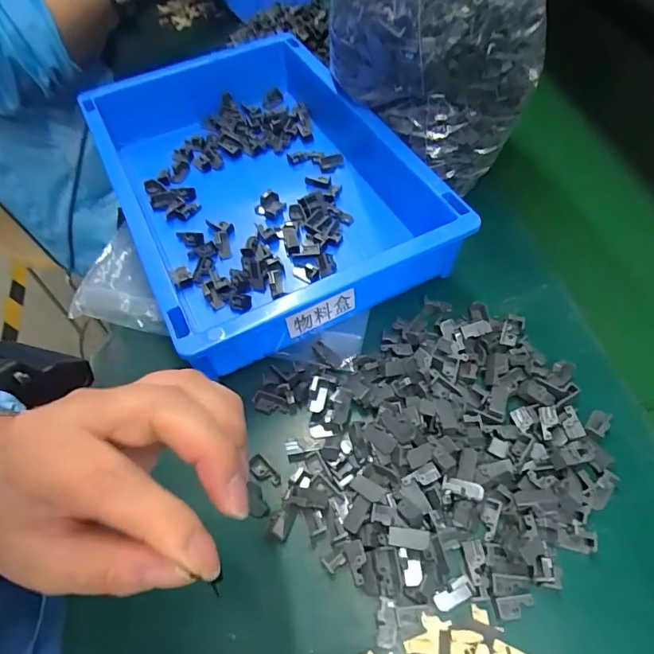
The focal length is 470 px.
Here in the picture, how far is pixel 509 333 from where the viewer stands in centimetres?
33.3

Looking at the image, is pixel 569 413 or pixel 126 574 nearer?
pixel 126 574

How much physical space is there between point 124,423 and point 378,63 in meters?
0.298

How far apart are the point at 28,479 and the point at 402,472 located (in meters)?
0.191

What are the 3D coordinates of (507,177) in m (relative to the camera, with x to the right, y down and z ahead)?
(0.341, -0.282, 0.885)

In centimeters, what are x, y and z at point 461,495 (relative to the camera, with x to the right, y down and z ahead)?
(7.5, 9.4, 26.1)

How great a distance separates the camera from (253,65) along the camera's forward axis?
456 mm

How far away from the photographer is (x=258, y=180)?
0.420 m

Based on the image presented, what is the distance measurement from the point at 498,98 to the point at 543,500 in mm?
281

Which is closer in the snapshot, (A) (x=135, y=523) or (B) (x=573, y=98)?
(A) (x=135, y=523)

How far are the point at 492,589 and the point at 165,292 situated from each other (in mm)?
248

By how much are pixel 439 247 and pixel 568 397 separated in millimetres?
124

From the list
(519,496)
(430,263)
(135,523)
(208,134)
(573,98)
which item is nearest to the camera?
(135,523)

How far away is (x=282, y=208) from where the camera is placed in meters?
0.390

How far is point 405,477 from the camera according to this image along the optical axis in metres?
0.272

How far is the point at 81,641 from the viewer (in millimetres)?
243

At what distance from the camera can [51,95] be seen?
53.5 cm

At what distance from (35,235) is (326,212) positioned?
56.6 cm

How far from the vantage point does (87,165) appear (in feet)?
2.069

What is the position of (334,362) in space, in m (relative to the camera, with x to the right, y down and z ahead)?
(0.005, 0.024, 0.320)

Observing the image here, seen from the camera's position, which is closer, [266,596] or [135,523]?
[135,523]

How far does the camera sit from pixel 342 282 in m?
0.283

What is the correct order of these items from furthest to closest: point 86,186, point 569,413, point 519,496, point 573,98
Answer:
1. point 573,98
2. point 86,186
3. point 569,413
4. point 519,496
